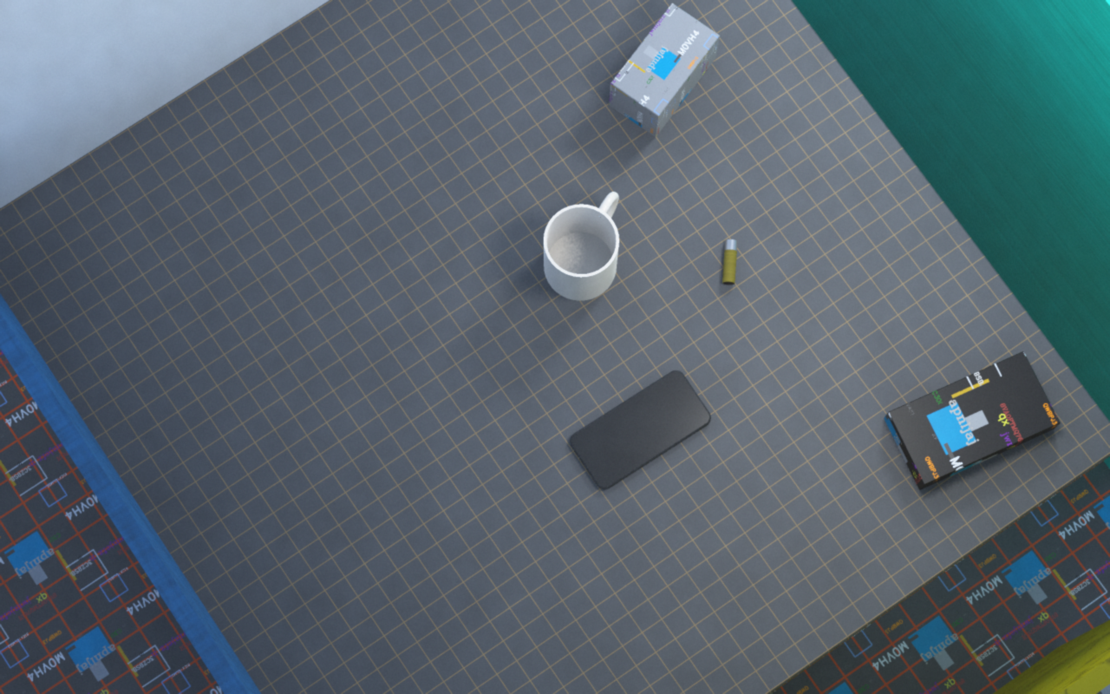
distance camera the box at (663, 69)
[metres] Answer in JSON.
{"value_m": 2.65}
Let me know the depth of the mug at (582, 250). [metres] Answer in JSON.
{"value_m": 2.67}
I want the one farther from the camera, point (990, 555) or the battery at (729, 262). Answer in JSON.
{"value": "point (990, 555)"}
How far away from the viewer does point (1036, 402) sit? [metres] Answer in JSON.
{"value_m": 2.60}
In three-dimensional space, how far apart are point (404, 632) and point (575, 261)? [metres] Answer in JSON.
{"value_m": 0.46}
